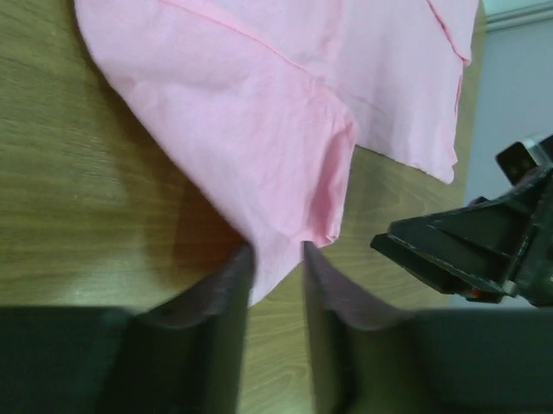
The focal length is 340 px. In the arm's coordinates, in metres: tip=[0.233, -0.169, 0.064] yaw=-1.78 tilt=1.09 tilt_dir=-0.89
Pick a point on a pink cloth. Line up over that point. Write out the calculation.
Pink cloth: at (257, 94)
Spot straight below the gripper: (193, 228)
Gap right in the picture ≈ 0.048 m
Gap up in the picture ≈ 0.078 m
Picture right, in the arm's axes = (cos(yaw), sin(yaw)) = (cos(-1.78), sin(-1.78)) = (-0.208, -0.978)
Picture up, in the arm's axes = (-sin(yaw), cos(yaw)) = (0.978, -0.208)
Move = gap right × picture right + gap up × picture up = 0.048 × (-0.208, -0.978) + 0.078 × (0.978, -0.208) = (0.066, -0.063) m
New position = tip + move = (0.233, -0.169) + (0.066, -0.063) = (0.299, -0.232) m
Length of the move = √(0.066² + (-0.063)²) = 0.091 m
Lined up before the move (within 0.02 m)? 0.091 ≥ 0.02, so no
